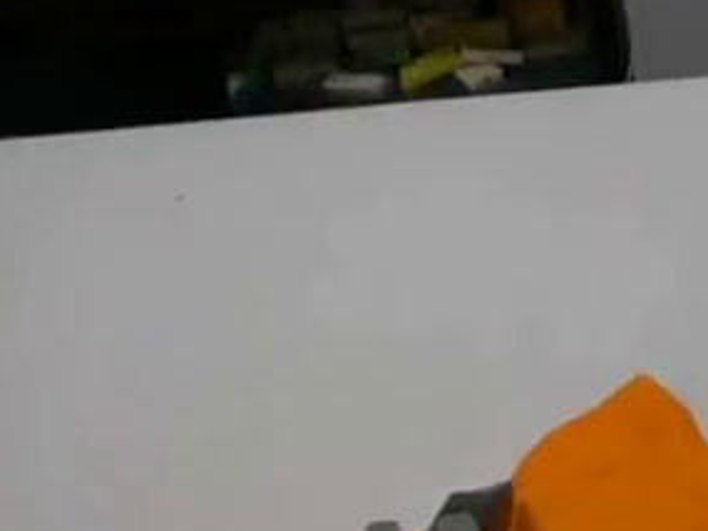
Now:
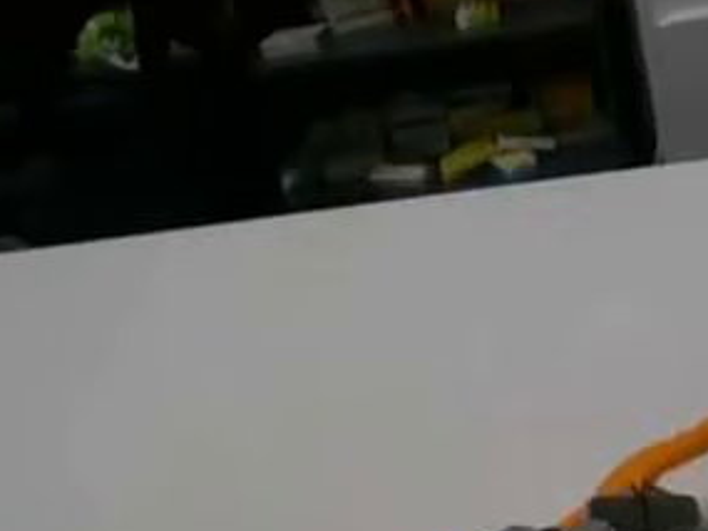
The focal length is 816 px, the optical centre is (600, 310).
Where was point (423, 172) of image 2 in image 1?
[381, 82]
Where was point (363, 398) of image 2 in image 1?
[316, 339]
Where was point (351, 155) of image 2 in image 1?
[303, 59]
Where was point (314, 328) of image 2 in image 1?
[258, 254]
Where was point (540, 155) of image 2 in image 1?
[507, 69]
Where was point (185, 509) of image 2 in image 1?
[102, 465]
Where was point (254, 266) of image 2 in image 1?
[189, 178]
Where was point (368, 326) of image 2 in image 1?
[323, 254]
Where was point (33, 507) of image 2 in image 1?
out of view
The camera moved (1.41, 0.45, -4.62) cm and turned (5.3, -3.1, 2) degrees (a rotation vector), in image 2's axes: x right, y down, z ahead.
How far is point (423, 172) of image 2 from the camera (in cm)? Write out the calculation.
In image 1: (381, 82)
Lens distortion: small
Without the rotation = (381, 82) rotated by (-5.3, 3.1, -2) degrees = (425, 171)
Parallax in x = 425 - 423 = 2 px, too small to triangulate
Depth ≈ 176.3 cm
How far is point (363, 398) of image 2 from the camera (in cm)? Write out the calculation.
In image 1: (316, 339)
Lens distortion: small
Without the rotation = (316, 339) rotated by (-5.3, 3.1, -2) degrees = (365, 423)
Parallax in y = 423 - 398 = 25 px
Pixels from centre = 423 - 310 = 113 px
Depth = (focal length * move down - pixels from centre * move ahead) / parallax = (816 * 0.45 - 113 * (-4.62)) / 25 = (367.2 - (-522.06)) / 25 = 889.26 / 25 = 35.6 cm
